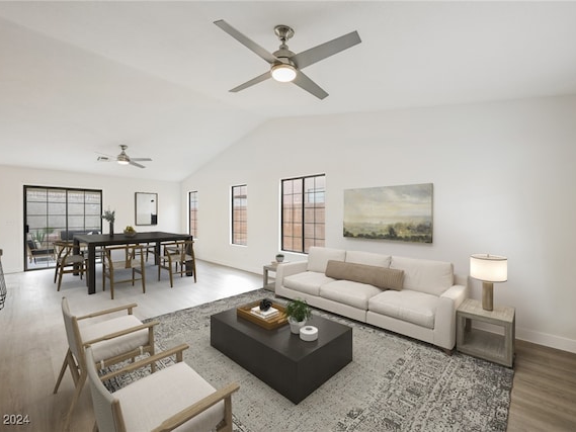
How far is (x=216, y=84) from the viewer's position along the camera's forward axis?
367cm

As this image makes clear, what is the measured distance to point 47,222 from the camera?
6.93 meters

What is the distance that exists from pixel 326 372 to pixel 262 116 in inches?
186

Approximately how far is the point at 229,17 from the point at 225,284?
4284 millimetres

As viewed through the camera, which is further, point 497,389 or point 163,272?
point 163,272

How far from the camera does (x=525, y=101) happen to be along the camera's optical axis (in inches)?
114

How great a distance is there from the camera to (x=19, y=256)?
20.6 ft

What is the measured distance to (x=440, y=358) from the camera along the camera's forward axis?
2567 millimetres

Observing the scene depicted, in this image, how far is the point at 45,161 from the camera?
20.2 ft

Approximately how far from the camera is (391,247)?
13.1 feet

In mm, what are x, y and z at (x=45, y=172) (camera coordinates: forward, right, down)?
(6669, -5870, -1057)

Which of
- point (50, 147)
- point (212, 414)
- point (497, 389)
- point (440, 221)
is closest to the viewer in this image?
point (212, 414)

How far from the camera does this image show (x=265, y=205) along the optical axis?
5.90 m

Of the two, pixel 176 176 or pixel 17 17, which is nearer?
pixel 17 17

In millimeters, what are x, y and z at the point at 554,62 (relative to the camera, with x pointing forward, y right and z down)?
(2152, 2230, -1287)

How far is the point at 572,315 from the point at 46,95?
7009mm

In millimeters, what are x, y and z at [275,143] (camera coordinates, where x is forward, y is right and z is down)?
(5629, -242, -1538)

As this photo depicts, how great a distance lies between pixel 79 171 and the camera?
23.3 ft

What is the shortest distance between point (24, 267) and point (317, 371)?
24.7ft

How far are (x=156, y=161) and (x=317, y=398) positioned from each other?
259 inches

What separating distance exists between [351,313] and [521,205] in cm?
233

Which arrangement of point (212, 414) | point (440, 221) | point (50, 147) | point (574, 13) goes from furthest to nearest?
point (50, 147) → point (440, 221) → point (574, 13) → point (212, 414)

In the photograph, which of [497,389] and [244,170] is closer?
[497,389]
